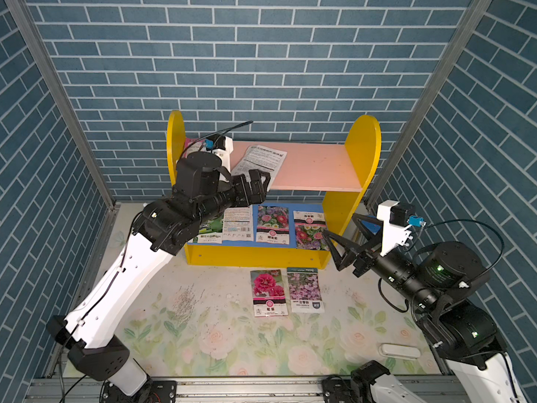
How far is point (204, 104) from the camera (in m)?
0.92
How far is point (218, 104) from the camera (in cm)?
92.3
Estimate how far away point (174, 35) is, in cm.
76.9
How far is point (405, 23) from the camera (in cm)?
75.2
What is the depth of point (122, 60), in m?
0.82
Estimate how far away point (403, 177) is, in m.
1.05
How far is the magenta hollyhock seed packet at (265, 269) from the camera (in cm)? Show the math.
True size ~ 11.2 cm
Edge pixels: (250, 270), (280, 268)
Size in the image = sqrt((280 - 250)**2 + (270 - 268)**2) = 30 px
Focal length ~ 270 px
Depth = focal length * true size / size in the image = 270 * 11.2 / 30 = 100.8 cm
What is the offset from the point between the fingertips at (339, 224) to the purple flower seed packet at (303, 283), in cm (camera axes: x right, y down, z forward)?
3.6, 20.5, 40.2
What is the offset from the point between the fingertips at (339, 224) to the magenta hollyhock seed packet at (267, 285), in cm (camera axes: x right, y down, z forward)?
-9.2, 21.4, 41.1
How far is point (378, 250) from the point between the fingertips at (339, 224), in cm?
10.4
